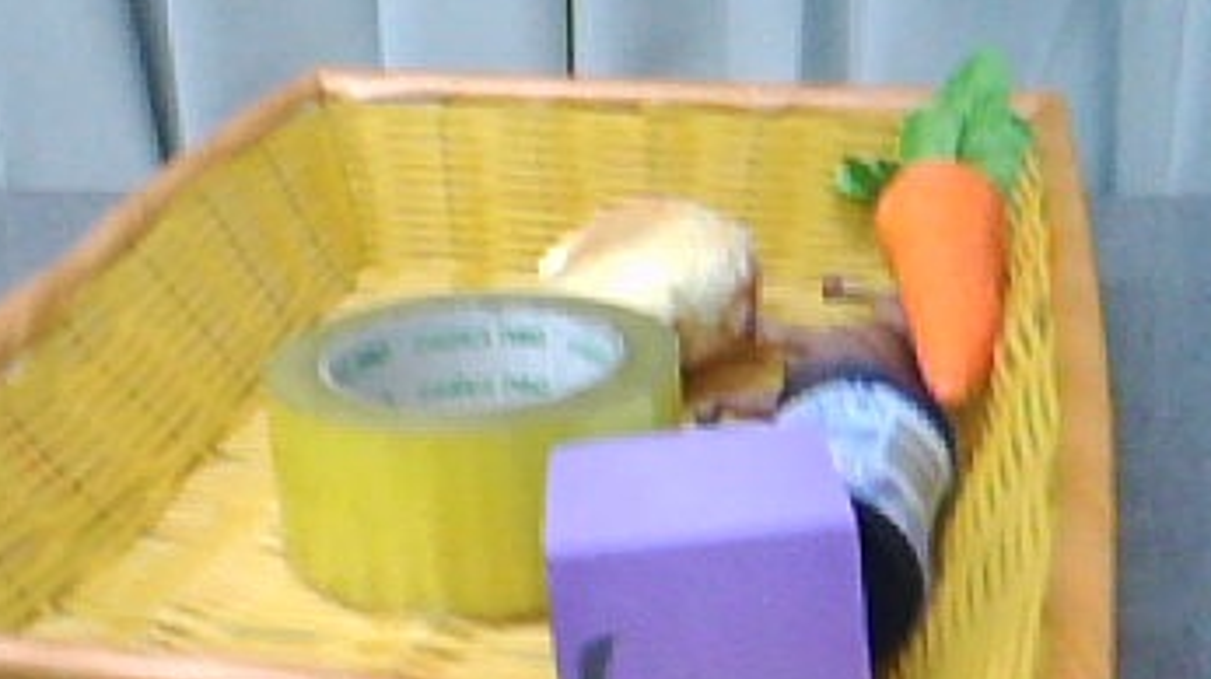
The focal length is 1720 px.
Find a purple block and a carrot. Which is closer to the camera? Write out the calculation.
Purple block: pixel (698, 540), depth ≈ 32.0 cm
Carrot: pixel (939, 197), depth ≈ 53.3 cm
Comparison: 32.0 < 53.3
Closer to the camera: purple block
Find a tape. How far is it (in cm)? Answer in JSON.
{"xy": [393, 414], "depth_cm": 42.3}
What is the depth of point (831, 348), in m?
0.494
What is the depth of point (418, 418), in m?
0.420
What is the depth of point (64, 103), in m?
0.809
